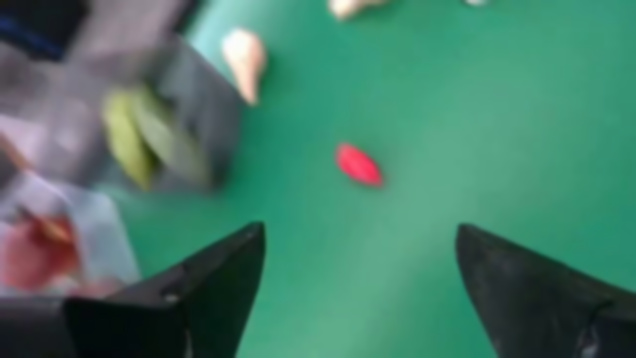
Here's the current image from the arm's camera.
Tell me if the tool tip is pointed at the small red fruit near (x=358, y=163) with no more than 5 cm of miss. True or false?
True.

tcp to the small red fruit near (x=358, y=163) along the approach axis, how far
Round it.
15 cm.

